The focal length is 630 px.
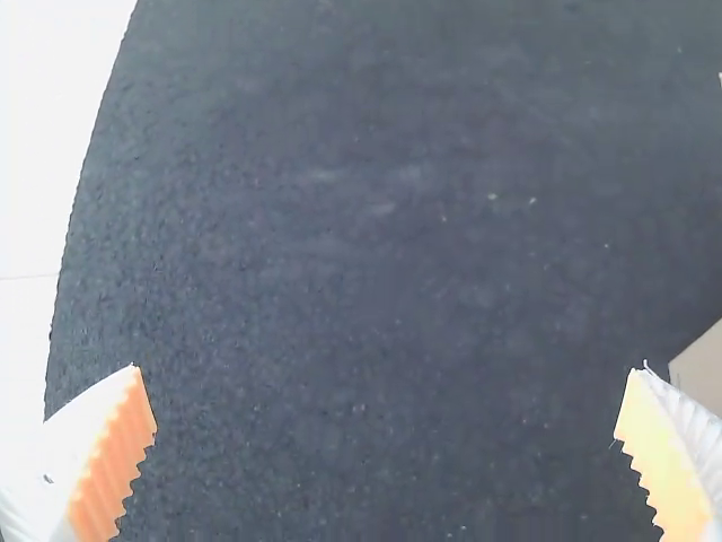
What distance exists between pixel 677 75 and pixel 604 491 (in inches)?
13.78

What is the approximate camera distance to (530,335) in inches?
13.85

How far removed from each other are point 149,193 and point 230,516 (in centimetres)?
22.0

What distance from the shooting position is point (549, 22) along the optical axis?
472 mm

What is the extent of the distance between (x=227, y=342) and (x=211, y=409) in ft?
0.133

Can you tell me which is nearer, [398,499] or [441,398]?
[398,499]

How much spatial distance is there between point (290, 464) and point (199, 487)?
0.054m

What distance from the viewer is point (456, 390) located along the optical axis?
1.109 feet

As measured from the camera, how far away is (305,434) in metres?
0.326

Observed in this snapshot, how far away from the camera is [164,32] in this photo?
468 millimetres

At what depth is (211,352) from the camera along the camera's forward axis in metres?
0.345

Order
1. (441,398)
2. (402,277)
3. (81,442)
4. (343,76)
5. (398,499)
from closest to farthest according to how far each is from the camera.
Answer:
(81,442)
(398,499)
(441,398)
(402,277)
(343,76)

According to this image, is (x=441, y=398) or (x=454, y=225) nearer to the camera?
(x=441, y=398)

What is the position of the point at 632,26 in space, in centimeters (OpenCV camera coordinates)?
(21.9, -23.1, 47.7)

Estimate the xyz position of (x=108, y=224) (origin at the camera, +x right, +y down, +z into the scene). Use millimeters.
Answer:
(-190, -39, 382)

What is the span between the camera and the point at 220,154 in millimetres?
406

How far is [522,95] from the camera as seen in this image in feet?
1.416

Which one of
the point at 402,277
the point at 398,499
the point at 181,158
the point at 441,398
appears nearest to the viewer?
the point at 398,499

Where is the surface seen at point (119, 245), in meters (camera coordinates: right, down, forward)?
(-0.177, -0.024, 0.375)

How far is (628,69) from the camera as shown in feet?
1.479

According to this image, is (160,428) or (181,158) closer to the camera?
(160,428)

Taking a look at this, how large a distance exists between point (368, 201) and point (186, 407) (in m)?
0.168

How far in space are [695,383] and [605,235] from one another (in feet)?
0.383
